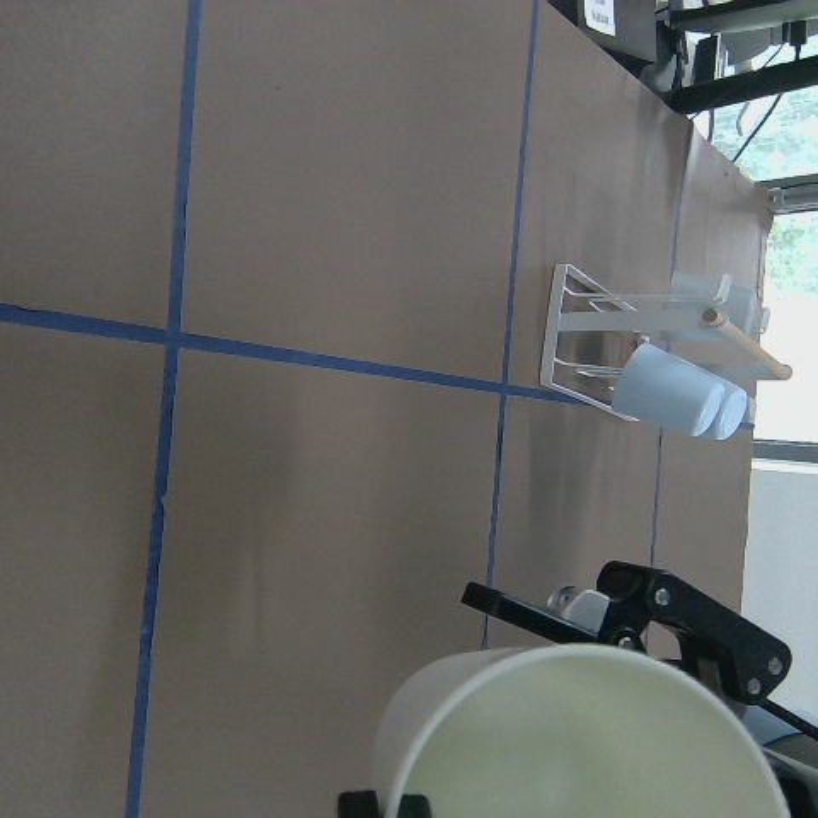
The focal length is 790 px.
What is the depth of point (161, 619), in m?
0.507
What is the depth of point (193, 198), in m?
0.510
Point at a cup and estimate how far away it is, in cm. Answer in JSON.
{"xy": [597, 731], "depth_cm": 26.3}
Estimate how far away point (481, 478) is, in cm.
76.3
